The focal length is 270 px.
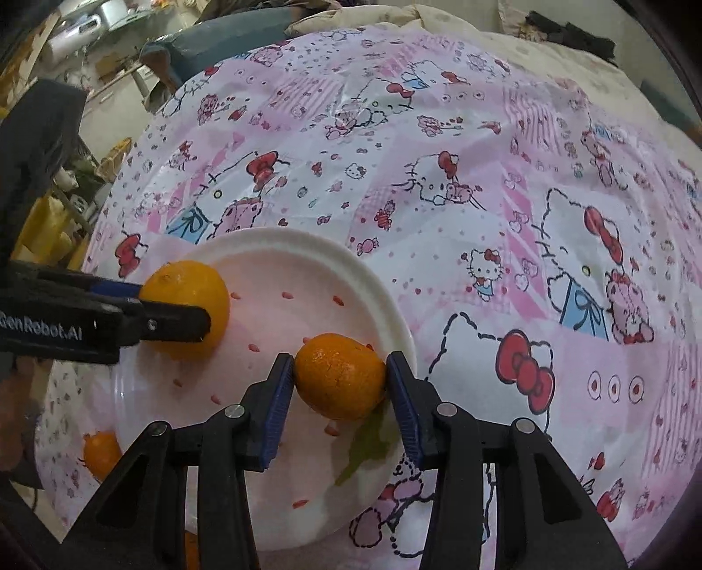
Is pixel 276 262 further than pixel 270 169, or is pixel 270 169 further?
pixel 270 169

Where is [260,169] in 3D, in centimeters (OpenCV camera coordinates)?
(-7.7, -11.9, 23.7)

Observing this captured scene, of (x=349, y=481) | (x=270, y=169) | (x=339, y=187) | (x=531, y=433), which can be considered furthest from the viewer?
(x=270, y=169)

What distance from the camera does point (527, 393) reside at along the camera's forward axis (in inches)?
4.28

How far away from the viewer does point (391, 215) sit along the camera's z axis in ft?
0.617

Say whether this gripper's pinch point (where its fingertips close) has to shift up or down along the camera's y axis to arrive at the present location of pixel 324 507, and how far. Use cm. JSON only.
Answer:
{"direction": "down", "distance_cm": 6.5}

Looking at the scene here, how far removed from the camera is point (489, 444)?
0.061 m

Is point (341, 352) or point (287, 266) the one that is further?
point (287, 266)

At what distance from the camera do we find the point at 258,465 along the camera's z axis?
0.061 meters

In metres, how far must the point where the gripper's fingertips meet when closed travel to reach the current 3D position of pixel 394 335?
0.030

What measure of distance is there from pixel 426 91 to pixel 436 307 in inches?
11.43

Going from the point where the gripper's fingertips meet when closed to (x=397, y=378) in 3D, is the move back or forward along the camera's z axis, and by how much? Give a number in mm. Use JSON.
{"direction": "back", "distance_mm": 33}

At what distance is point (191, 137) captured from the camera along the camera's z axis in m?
0.285

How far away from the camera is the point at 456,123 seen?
0.776ft

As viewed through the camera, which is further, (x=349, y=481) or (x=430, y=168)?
(x=430, y=168)

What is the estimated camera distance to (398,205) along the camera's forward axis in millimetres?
189

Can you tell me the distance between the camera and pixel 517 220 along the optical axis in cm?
17.1

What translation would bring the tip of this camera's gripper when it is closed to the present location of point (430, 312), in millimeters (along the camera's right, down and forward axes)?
(50, -25, 19)

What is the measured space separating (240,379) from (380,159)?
19.9cm

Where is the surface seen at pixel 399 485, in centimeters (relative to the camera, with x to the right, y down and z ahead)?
(3.0, 9.7, 10.9)

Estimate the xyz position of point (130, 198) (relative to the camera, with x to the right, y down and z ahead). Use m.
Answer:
(-0.299, -0.134, 0.284)

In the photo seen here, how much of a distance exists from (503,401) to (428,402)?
0.065m

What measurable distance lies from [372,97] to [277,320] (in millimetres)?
289

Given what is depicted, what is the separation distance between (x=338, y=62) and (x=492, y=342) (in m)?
0.487

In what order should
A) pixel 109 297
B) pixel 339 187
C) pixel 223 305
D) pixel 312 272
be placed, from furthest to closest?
1. pixel 339 187
2. pixel 312 272
3. pixel 223 305
4. pixel 109 297

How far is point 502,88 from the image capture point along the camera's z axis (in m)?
0.227

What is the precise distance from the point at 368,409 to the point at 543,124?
1.168 ft
